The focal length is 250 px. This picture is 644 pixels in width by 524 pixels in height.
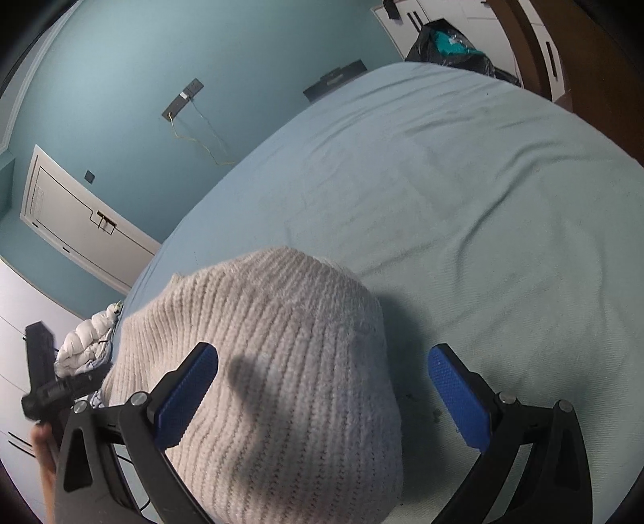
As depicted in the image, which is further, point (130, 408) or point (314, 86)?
point (314, 86)

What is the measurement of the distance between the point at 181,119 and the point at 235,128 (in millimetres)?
441

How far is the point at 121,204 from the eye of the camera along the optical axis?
63.34 inches

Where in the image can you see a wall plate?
[183, 99]

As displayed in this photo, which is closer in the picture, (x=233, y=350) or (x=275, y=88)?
(x=233, y=350)

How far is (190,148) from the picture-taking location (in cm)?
150.2

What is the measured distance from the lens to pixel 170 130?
1.350 meters

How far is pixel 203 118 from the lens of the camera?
1.370m

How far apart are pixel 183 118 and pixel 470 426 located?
203.9 centimetres

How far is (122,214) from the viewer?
1.673 meters

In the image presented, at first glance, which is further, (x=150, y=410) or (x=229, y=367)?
(x=229, y=367)

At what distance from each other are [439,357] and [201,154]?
6.583ft

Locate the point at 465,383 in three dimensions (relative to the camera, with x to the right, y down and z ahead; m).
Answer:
(0.053, 0.041, 0.076)

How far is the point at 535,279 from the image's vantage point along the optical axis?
0.141 metres

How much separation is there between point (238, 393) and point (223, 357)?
0.83 inches

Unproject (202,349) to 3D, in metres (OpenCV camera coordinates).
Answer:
(-0.056, 0.034, 0.101)

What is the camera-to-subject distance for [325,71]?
131.3 centimetres

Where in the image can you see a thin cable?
(201, 141)

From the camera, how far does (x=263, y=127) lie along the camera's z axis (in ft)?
5.052
